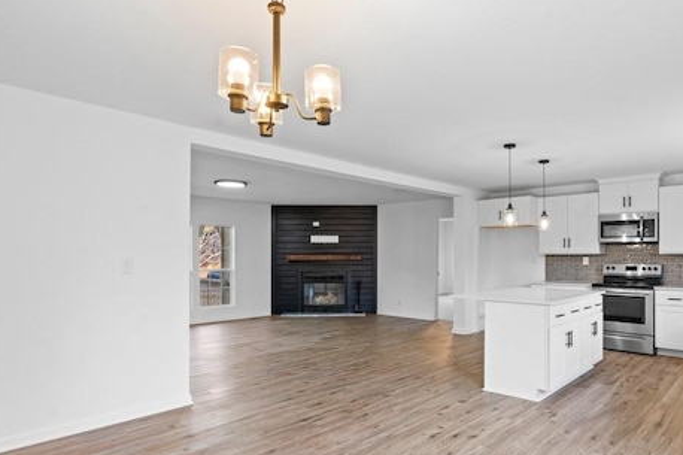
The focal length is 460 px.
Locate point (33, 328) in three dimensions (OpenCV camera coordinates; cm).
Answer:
(-210, 71, 336)

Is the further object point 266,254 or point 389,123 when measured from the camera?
point 266,254

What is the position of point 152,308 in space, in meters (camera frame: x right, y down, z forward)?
(-1.52, 0.67, 3.90)

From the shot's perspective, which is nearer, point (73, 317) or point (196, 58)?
point (196, 58)

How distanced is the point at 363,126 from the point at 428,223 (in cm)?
535

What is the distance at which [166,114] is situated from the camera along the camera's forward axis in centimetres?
385

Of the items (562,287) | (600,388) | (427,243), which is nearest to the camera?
(600,388)

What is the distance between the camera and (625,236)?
5864 millimetres

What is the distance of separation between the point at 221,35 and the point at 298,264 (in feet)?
25.4

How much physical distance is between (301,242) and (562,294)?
6.30 m

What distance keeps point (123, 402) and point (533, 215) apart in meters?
5.82

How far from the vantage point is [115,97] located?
3512 mm

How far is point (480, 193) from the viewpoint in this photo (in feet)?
25.3

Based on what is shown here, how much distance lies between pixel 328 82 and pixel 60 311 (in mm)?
2745

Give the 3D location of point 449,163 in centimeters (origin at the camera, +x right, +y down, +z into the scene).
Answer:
(131, -76, 546)

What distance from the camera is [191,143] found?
13.8ft

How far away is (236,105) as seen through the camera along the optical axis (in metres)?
1.85

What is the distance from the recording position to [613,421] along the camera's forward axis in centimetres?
331

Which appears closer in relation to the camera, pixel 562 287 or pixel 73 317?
pixel 73 317

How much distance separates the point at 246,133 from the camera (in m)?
4.33

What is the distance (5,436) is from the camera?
3214 mm

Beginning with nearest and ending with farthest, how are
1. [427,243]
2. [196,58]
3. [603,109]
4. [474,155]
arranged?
1. [196,58]
2. [603,109]
3. [474,155]
4. [427,243]

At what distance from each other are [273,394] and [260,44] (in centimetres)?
310
